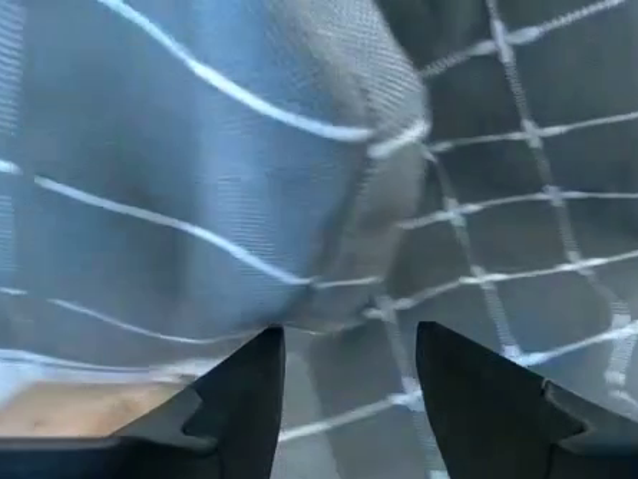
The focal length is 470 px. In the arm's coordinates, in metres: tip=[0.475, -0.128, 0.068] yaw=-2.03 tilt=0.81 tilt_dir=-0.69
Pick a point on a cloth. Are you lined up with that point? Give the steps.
Cloth: pixel (458, 200)
Where the gripper would land if lowered straight down: (304, 386)
Offset right in the picture ≈ 0.058 m
Offset up in the picture ≈ 0.072 m
Picture right, in the arm's axes = (cos(yaw), sin(yaw)) = (cos(-2.03), sin(-2.03)) = (-0.443, -0.896)
Picture up, in the arm's axes = (-sin(yaw), cos(yaw)) = (0.896, -0.443)
Move = offset right · picture right + offset up · picture up = 0.058 · (-0.443, -0.896) + 0.072 · (0.896, -0.443) = (0.039, -0.084) m
Goal = tip + move = (0.475, -0.128) + (0.039, -0.084) = (0.514, -0.212) m
Length of the move = √(0.039² + (-0.084)²) = 0.093 m
Lined up (within 0.02 m)? 0.093 ≥ 0.02, so no
